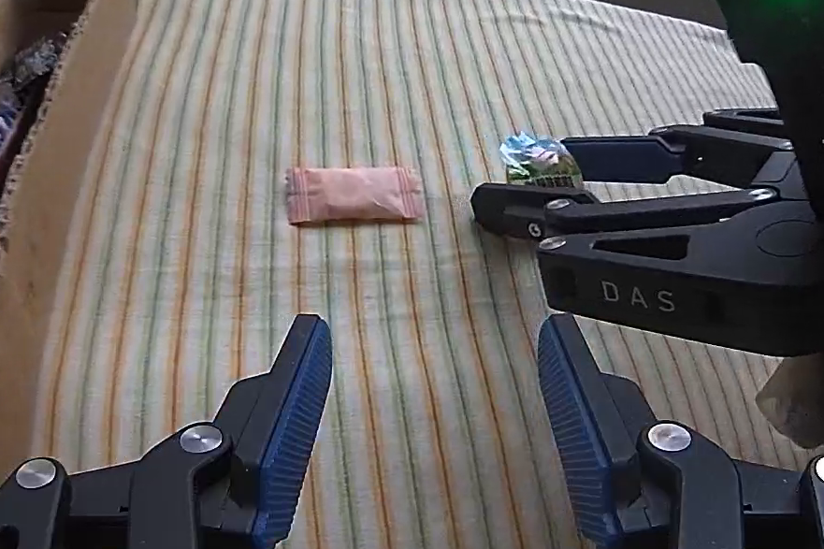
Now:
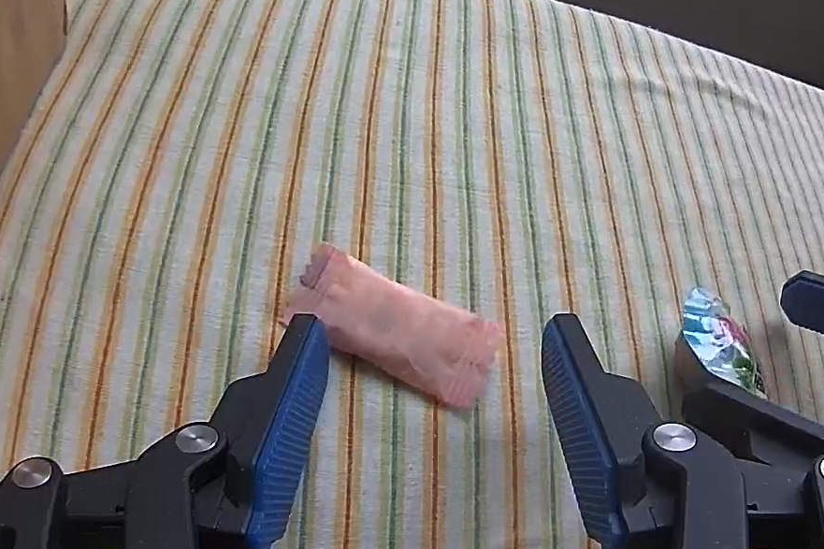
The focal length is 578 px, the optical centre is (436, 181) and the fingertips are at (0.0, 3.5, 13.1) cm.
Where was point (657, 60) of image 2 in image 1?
[531, 3]
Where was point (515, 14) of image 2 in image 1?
out of view
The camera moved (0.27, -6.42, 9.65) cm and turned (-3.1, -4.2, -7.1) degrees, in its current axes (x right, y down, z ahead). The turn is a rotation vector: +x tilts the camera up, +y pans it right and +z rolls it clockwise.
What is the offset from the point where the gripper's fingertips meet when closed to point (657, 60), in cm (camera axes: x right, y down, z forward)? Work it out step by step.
In image 1: (531, 3)
Lens distortion: significant, but it mostly cancels in the depth
Corrected for the turn = (531, 3) rotated by (3.1, 4.2, 7.1) degrees = (601, -19)
Shift in y = -19 - 60 = -79 px
Pixels from centre = -19 - 181 = -200 px
Depth = (focal length * move down - pixels from centre * move ahead) / shift = (578 * (-6.42) - (-200) * 9.65) / (-79) = (-3710.76 - (-1930)) / (-79) = -1780.76 / (-79) = 22.5 cm
Right of the camera ~ 9.2 cm
Down from the camera ~ -5.1 cm
Offset = (right, down, depth) - fingertips = (9.2, -5.1, 22.5) - (0.0, 3.5, 13.1) = (9.2, -8.6, 9.4) cm
Between the fingers? no
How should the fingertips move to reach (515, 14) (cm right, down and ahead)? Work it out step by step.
In image 1: out of view, so can't triangulate
Depth by eye ~ 21.5 cm
Right of the camera ~ 3.1 cm
Down from the camera ~ -6.4 cm
Offset = (right, down, depth) - fingertips = (3.1, -6.4, 21.5) - (0.0, 3.5, 13.1) = (3.1, -9.9, 8.4) cm
Between the fingers? no
